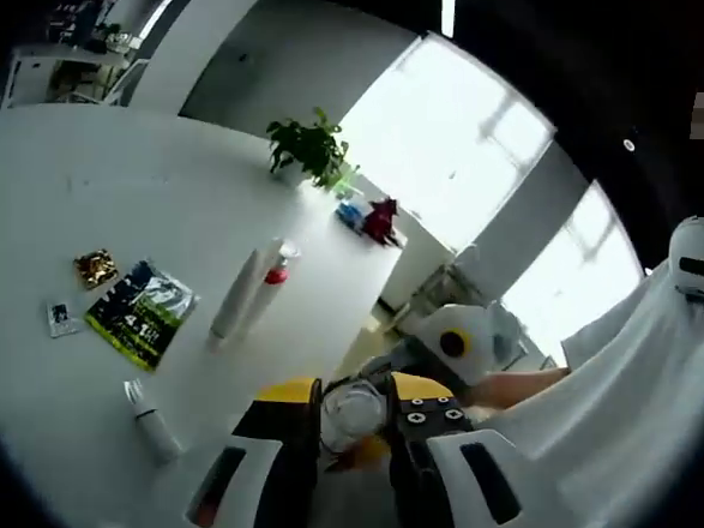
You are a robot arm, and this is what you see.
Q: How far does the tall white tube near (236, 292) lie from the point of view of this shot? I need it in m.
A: roughly 0.257 m
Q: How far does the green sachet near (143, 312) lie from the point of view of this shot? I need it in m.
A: roughly 0.252 m
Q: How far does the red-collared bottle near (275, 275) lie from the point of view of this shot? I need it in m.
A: roughly 0.310 m
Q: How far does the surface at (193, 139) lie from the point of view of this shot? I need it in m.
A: roughly 0.777 m
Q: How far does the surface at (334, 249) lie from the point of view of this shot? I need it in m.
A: roughly 0.864 m
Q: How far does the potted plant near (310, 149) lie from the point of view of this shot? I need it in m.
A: roughly 0.944 m
